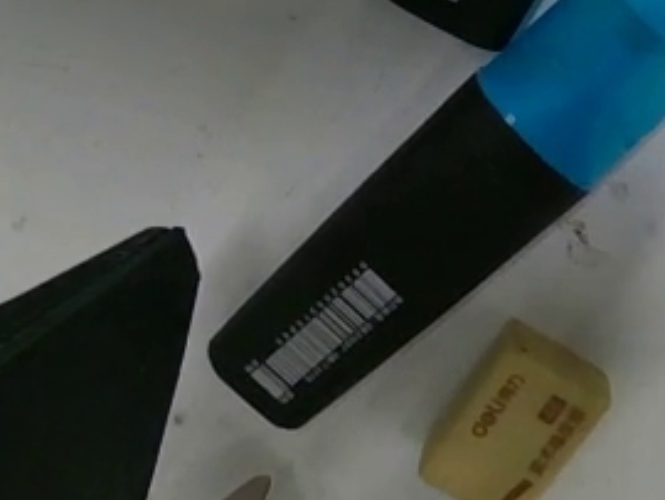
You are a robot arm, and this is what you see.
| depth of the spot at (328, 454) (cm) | 19.7 |
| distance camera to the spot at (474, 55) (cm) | 16.0 |
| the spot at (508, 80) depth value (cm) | 14.7 |
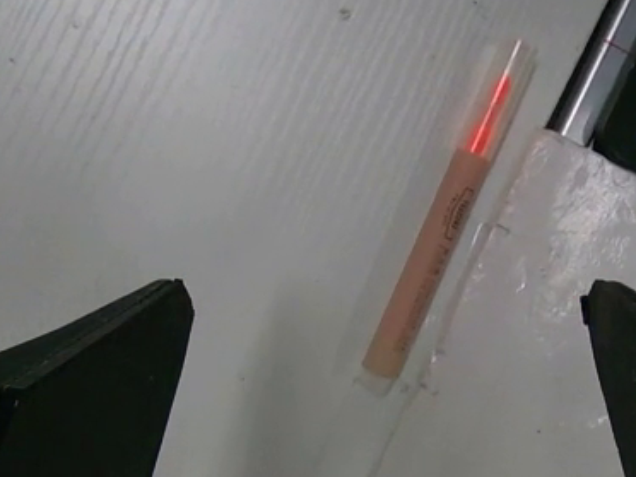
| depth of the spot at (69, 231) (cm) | 21.4 |
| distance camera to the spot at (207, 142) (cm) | 21.0 |
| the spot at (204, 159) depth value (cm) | 21.0 |
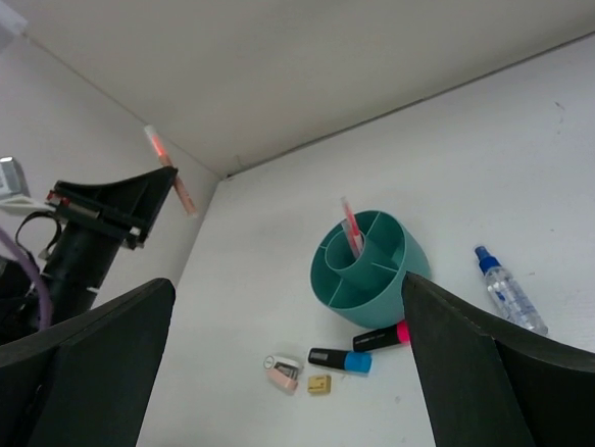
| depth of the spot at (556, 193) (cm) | 49.9 |
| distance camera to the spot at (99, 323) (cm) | 9.8 |
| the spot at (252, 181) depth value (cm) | 102.6 |
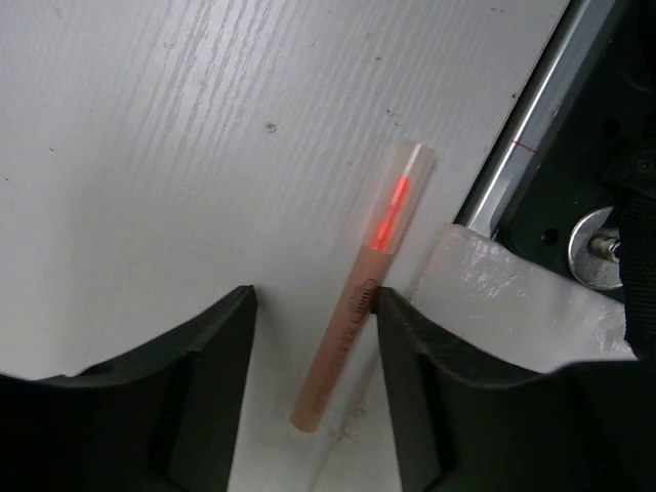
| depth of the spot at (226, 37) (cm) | 13.3 |
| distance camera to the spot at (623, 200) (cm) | 13.1 |
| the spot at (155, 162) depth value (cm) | 14.1 |
